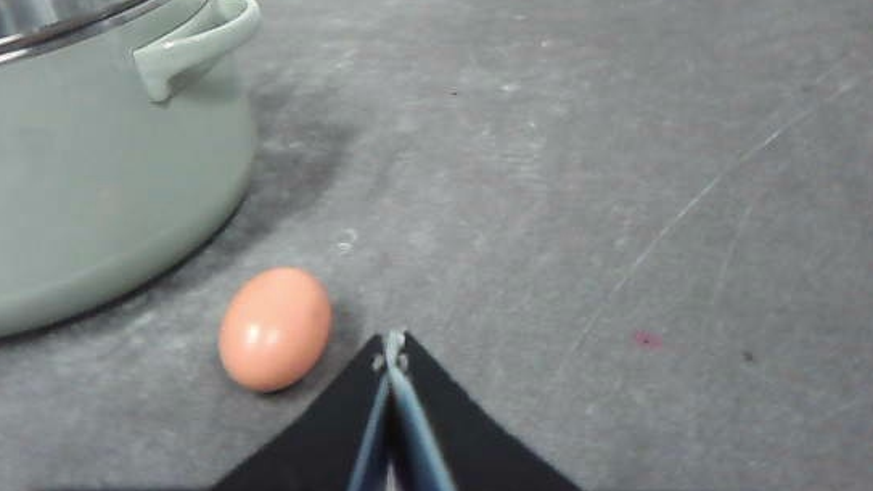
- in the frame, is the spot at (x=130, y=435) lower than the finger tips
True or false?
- True.
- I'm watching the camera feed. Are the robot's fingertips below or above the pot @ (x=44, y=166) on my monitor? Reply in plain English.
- The robot's fingertips appear below the pot @ (x=44, y=166) in the image.
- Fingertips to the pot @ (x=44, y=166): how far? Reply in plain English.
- Measured at the fingertips, my distance to the pot is 0.222 m.
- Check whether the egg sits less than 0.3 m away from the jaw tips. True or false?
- true
